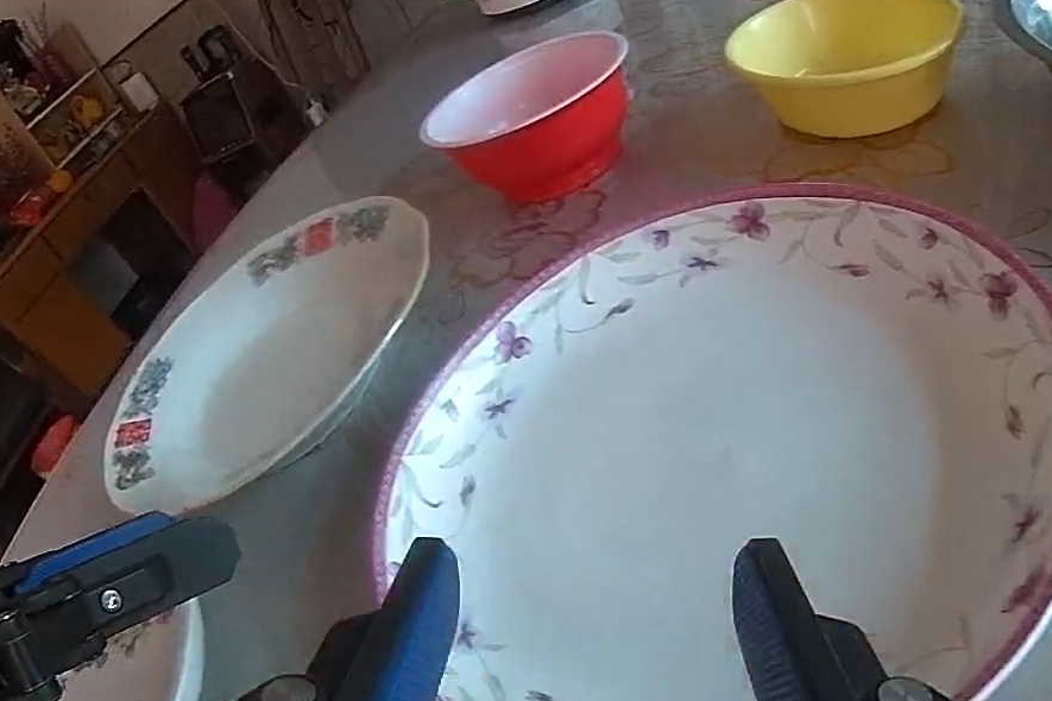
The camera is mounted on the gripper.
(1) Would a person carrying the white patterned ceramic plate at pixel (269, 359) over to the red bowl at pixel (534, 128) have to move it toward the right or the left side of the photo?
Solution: right
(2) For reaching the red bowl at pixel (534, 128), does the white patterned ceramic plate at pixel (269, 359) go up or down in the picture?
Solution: up
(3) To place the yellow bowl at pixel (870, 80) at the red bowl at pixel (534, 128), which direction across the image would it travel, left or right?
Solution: left
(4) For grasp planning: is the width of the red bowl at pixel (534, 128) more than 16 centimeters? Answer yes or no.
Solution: no
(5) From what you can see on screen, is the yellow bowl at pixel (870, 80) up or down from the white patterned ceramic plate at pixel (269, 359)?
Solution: up
